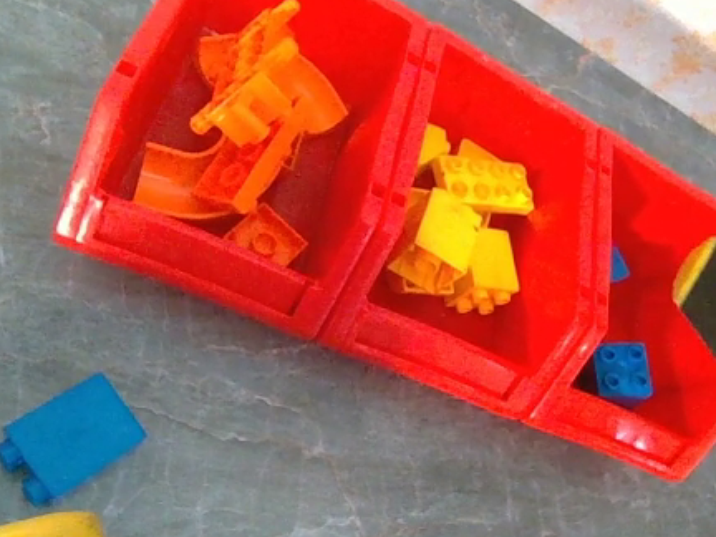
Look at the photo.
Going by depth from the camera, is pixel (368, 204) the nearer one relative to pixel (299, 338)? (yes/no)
yes
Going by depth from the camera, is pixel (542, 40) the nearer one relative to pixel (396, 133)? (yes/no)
no
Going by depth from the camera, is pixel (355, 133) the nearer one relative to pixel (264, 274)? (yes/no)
no
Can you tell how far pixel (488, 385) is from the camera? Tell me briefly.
About 33.4 cm.
